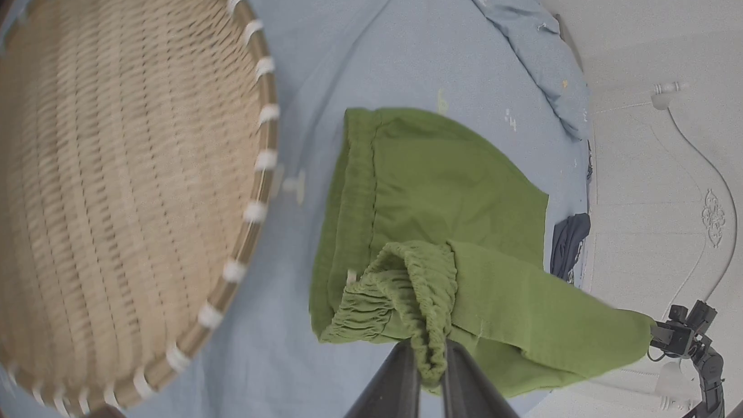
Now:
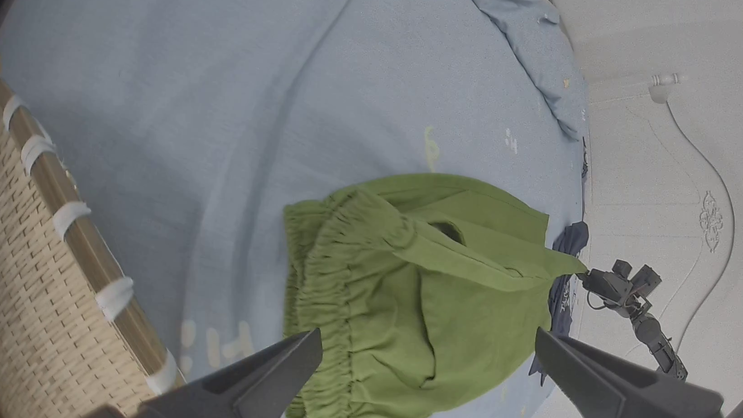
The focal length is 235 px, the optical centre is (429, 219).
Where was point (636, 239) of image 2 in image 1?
[640, 236]
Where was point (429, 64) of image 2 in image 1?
[444, 49]
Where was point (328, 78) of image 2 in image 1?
[376, 44]
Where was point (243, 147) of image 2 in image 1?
[324, 68]
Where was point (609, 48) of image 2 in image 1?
[615, 61]
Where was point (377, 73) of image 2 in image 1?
[407, 48]
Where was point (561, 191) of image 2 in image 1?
[562, 181]
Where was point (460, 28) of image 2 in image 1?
[468, 28]
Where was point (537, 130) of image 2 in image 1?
[537, 119]
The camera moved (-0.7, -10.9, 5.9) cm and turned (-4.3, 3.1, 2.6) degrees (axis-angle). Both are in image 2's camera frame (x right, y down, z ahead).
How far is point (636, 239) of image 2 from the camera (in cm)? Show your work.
Same point in image 1: (640, 236)
Lens distortion: too large to triangulate
Depth: about 74.3 cm
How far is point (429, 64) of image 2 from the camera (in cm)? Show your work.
Same point in image 1: (444, 49)
Lens distortion: too large to triangulate
Depth: about 23.0 cm
